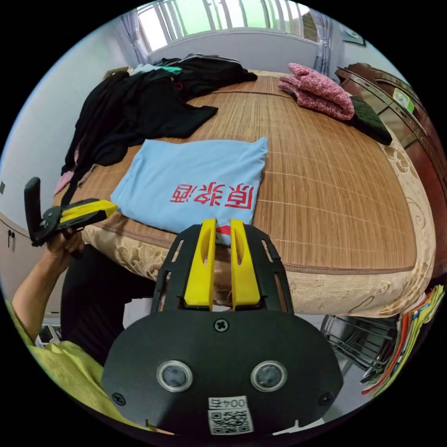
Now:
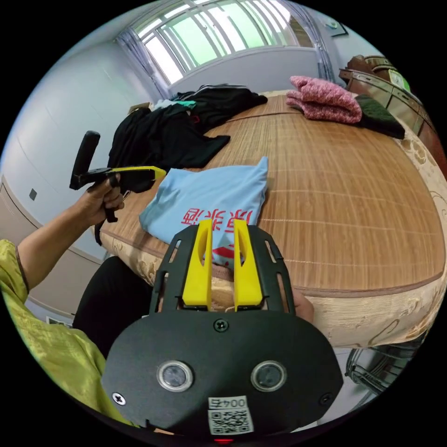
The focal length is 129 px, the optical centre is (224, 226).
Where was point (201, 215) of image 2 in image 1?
[195, 190]
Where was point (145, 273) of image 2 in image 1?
[126, 259]
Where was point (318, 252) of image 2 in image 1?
[312, 234]
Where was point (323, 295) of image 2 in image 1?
[318, 272]
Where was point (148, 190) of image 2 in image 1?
[119, 162]
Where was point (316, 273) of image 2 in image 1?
[312, 252]
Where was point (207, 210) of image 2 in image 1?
[202, 184]
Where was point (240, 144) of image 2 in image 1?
[229, 118]
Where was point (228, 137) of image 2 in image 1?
[216, 109]
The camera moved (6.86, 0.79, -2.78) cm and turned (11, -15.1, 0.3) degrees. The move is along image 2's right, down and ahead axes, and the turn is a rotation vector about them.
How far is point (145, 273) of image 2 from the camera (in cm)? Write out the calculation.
Match in image 1: (126, 259)
Lens distortion: too large to triangulate
Estimated depth ≈ 37.0 cm
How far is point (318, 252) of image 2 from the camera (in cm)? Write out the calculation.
Match in image 1: (312, 234)
Lens distortion: too large to triangulate
Estimated depth ≈ 20.5 cm
